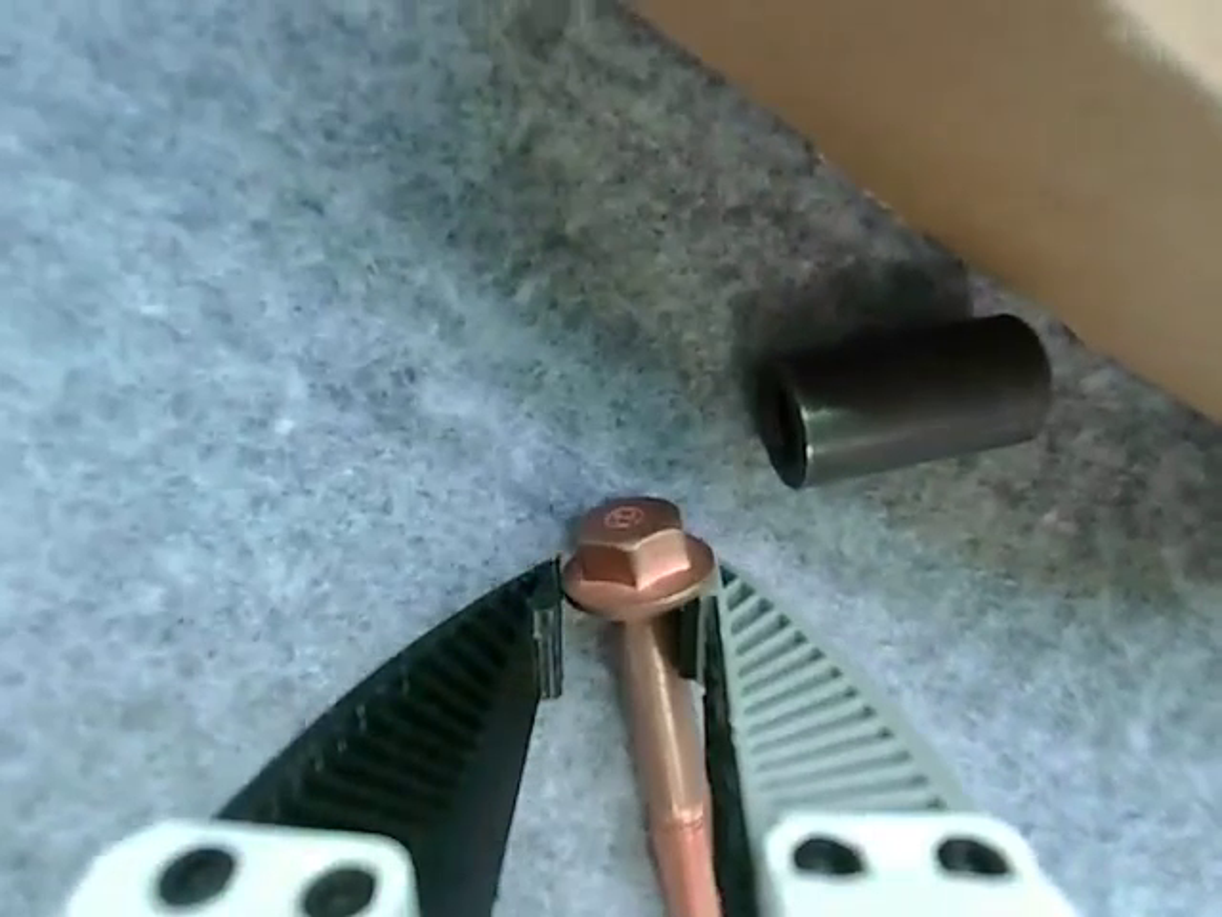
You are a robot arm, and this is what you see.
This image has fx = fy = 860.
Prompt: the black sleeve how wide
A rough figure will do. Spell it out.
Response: Two centimetres

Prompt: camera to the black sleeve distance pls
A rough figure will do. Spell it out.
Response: Eleven centimetres

